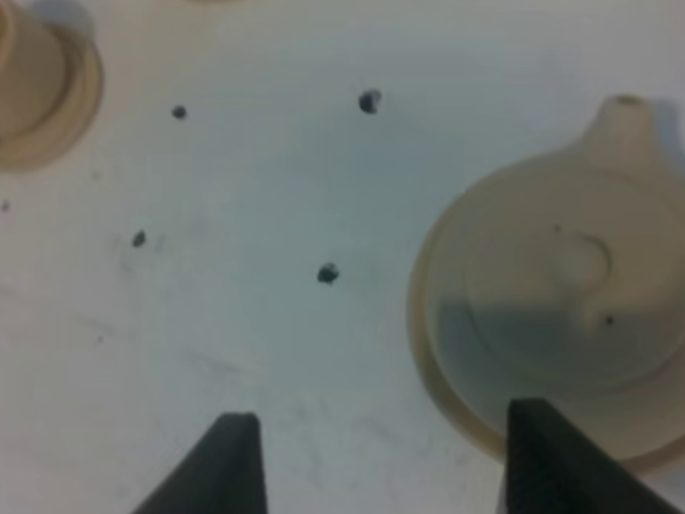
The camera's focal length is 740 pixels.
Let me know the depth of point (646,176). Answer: Its depth is about 0.202m.
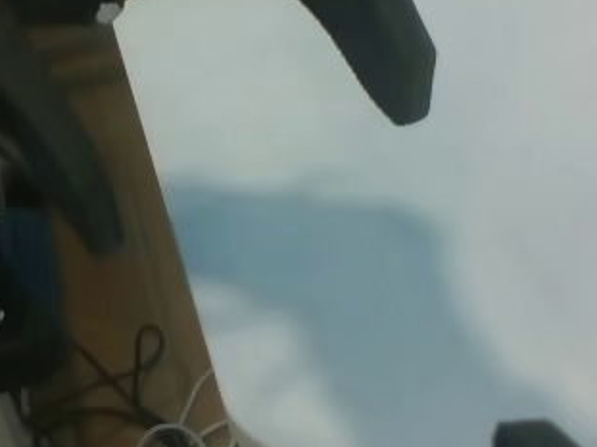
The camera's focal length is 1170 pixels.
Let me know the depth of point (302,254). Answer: Its depth is about 0.565m.
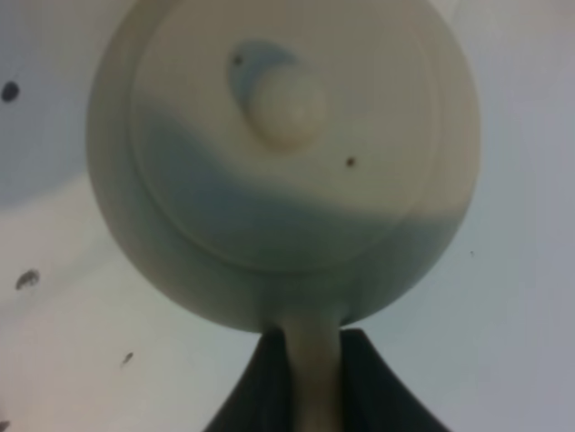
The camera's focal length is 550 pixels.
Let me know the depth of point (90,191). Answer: Its depth is about 0.231m.
